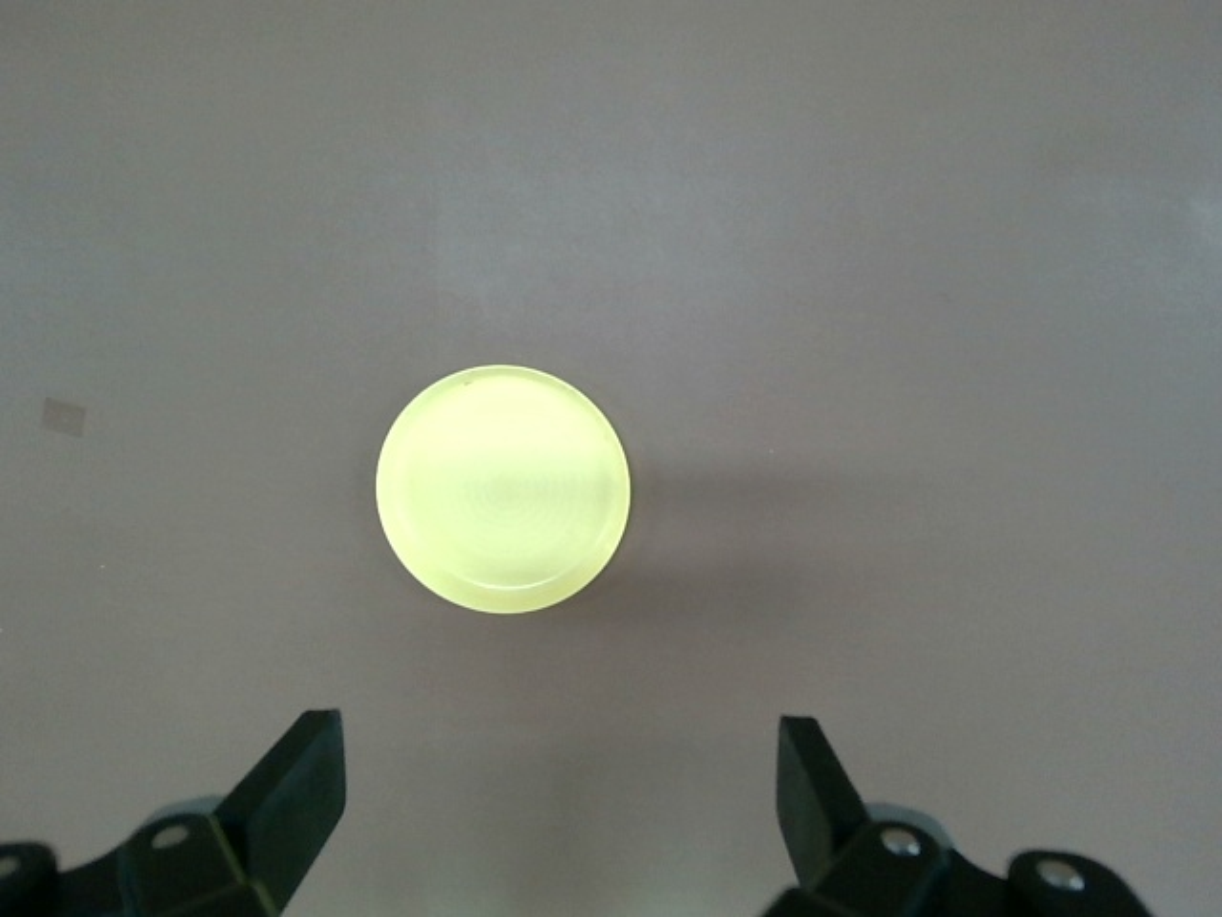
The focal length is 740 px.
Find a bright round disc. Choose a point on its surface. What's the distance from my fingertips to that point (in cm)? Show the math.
Where the fingertips would meet: at (567, 730), depth ≈ 16.4 cm
Bright round disc: at (505, 488), depth ≈ 55.5 cm
Forward = object depth - fingertip depth = 55.5 - 16.4 = 39.1 cm
Right of the fingertips ≈ -7.2 cm
Down from the fingertips ≈ -4.0 cm
Distance = sqrt(forward^2 + right^2 + down^2) = sqrt(39.1^2 + (-7.2)^2 + (-4.0)^2) = 40.0 cm
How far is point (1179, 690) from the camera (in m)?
0.585
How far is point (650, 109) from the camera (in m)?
0.519
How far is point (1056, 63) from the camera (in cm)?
51.7
